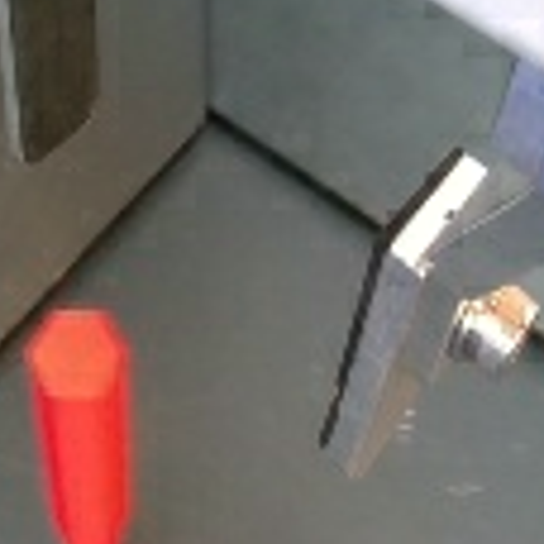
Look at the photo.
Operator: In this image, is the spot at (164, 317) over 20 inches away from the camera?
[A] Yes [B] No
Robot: [B]
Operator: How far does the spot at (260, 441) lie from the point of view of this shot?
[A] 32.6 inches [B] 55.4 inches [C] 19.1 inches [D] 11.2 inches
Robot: [D]
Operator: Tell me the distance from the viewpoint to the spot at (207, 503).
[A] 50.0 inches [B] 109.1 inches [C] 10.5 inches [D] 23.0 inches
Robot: [C]
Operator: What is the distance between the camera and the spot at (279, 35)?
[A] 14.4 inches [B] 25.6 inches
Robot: [A]
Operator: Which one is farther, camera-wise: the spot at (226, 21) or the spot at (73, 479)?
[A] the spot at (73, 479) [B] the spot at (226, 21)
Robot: [B]
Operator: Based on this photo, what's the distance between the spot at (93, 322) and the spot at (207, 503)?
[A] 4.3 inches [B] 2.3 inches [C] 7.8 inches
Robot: [A]
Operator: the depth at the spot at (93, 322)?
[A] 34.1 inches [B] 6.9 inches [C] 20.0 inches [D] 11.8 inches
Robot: [B]
